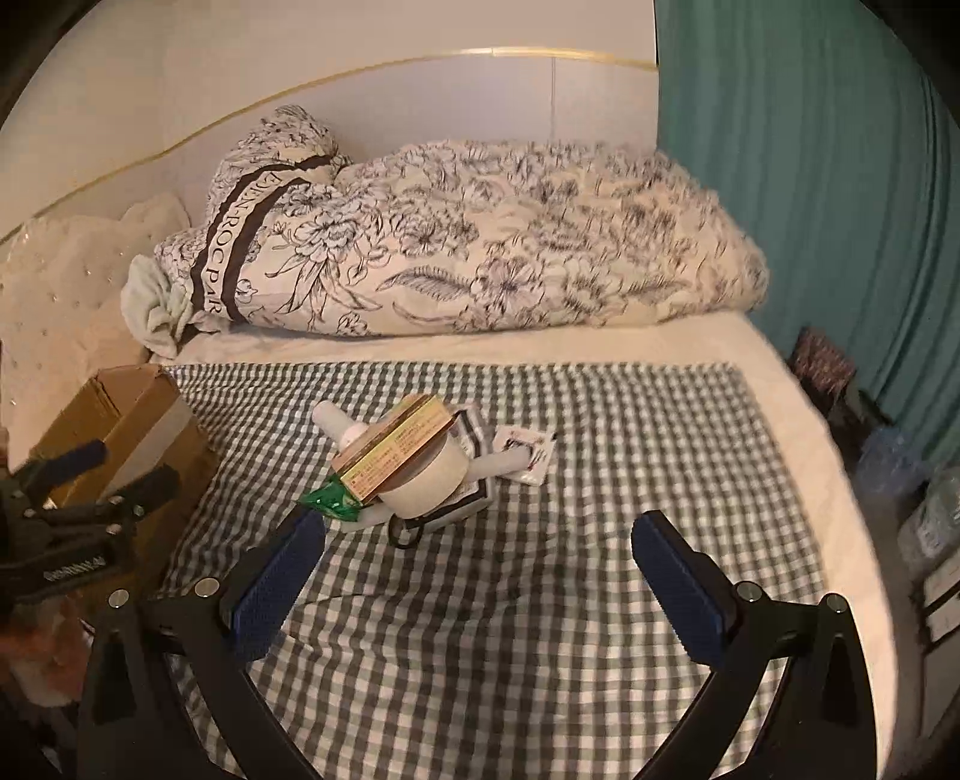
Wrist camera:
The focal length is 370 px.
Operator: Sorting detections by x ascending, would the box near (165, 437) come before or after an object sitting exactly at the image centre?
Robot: before
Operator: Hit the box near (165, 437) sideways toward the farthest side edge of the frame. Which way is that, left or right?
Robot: right
